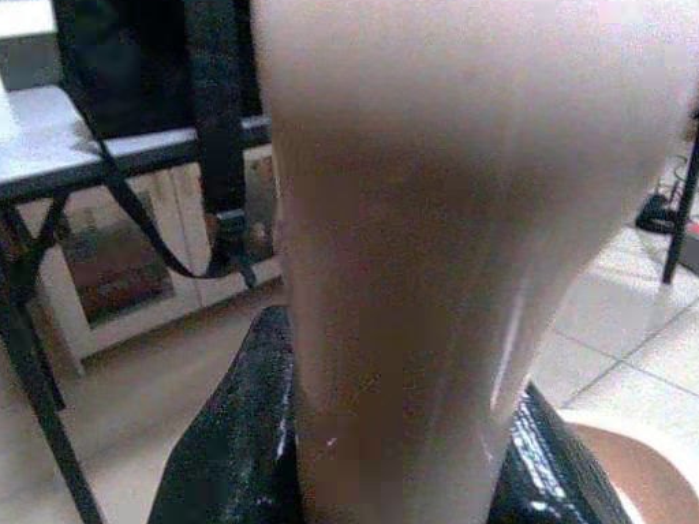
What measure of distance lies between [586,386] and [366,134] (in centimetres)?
117.2

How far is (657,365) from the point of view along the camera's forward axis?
3.669 ft

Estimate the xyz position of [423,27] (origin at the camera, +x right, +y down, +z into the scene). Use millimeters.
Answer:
(6, -20, 48)

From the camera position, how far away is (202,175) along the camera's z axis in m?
0.521

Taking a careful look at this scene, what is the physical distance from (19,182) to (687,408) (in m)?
1.104

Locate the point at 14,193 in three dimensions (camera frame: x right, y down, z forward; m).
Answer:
(-0.308, -0.064, 0.497)

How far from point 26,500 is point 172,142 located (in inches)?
28.68

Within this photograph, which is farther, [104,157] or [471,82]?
[104,157]

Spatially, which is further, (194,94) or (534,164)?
(194,94)

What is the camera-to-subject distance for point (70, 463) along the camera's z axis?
2.160ft

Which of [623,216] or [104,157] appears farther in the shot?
[104,157]

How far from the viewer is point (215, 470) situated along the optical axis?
5.8 centimetres

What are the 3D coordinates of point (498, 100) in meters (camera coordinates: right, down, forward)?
(0.013, -0.014, 0.048)

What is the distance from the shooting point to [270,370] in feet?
0.222

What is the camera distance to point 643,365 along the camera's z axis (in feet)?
3.685

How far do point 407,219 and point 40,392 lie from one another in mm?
711

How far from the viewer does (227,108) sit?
51.2cm

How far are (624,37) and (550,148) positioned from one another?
0.036 feet

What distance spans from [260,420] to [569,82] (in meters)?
0.045

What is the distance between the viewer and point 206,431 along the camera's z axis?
6.2 cm

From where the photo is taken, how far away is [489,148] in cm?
4.9
